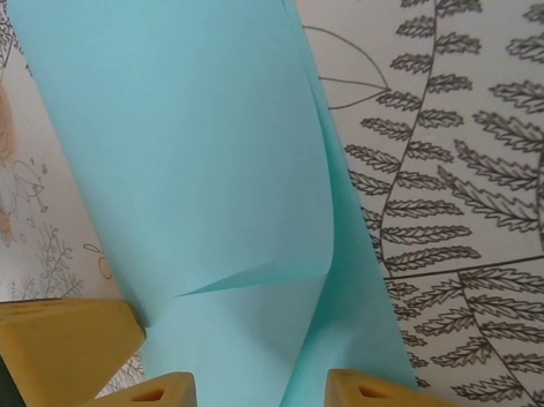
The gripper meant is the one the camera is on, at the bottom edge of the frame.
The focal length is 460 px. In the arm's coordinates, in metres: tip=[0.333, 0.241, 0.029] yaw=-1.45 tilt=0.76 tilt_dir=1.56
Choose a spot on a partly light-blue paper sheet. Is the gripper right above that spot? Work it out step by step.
Partly light-blue paper sheet: at (171, 62)
Where the gripper would land: (305, 362)
Gap right in the picture ≈ -0.041 m
Gap up in the picture ≈ 0.064 m
Picture right, in the arm's axes = (cos(yaw), sin(yaw)) = (cos(-1.45), sin(-1.45)) = (0.121, -0.993)
Picture up, in the arm's axes = (-sin(yaw), cos(yaw)) = (0.993, 0.121)
Move = gap right × picture right + gap up × picture up = -0.041 × (0.121, -0.993) + 0.064 × (0.993, 0.121) = (0.059, 0.048) m
New position = tip + move = (0.333, 0.241) + (0.059, 0.048) = (0.392, 0.289) m
Distance to move = √(0.059² + 0.048²) = 0.076 m
Lined up (within 0.02 m)? 0.076 ≥ 0.02, so no
